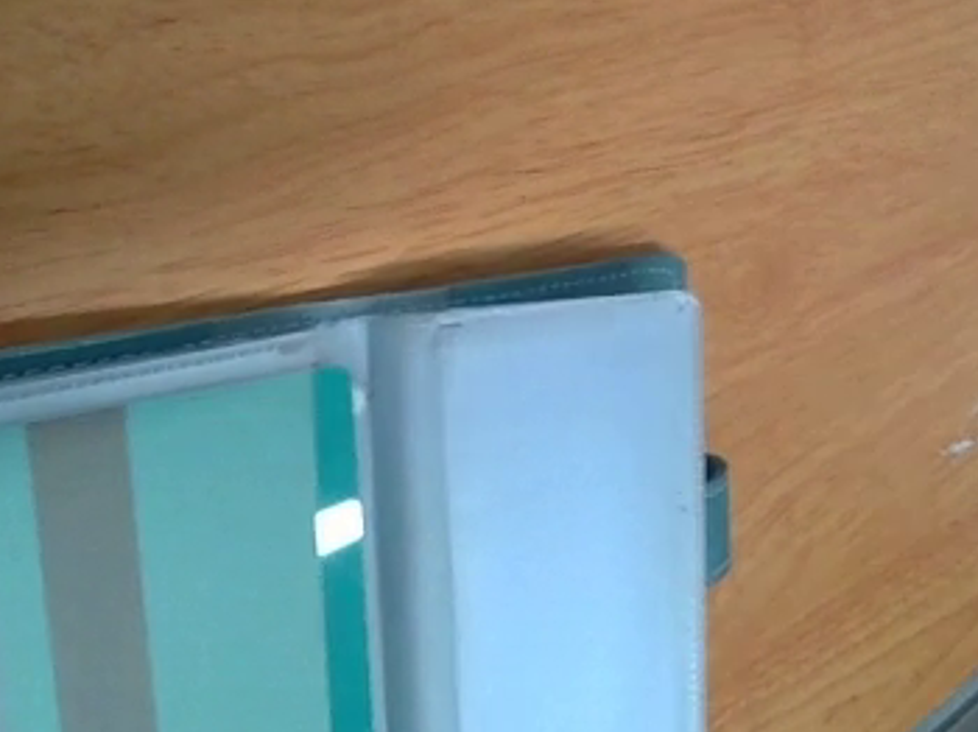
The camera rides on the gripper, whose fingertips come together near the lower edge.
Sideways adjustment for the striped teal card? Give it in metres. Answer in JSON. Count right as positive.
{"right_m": -0.042}
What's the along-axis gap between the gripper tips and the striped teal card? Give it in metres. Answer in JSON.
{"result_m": 0.046}
